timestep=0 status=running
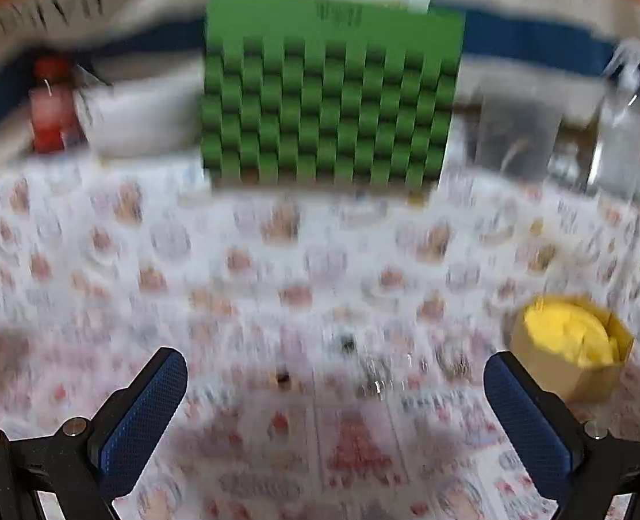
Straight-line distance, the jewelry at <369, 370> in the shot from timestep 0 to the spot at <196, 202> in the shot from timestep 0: 19.0 centimetres.
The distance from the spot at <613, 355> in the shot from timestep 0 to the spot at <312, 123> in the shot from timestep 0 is 33.0 centimetres.
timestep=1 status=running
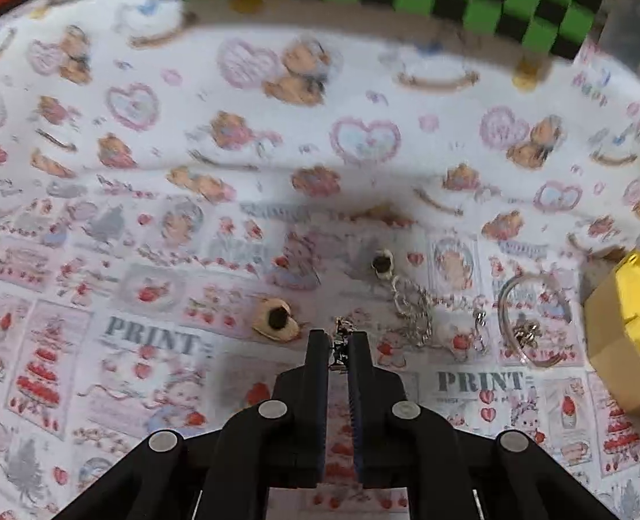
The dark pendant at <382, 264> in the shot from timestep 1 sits 20.7 centimetres from the camera.
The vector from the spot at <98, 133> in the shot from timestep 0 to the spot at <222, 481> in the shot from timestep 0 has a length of 25.8 centimetres.
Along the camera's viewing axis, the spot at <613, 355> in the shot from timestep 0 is 23.4 centimetres out.
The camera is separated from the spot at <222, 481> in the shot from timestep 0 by 17.0 centimetres.
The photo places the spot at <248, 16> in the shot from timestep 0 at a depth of 18.0 centimetres.
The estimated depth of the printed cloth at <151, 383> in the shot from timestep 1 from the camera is 14.9 centimetres.
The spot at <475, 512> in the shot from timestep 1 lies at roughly 4.3 centimetres from the camera.
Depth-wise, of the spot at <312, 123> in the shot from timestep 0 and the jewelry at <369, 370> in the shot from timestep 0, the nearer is the spot at <312, 123> in the shot from timestep 0.
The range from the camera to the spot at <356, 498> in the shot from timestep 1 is 13.1 centimetres.
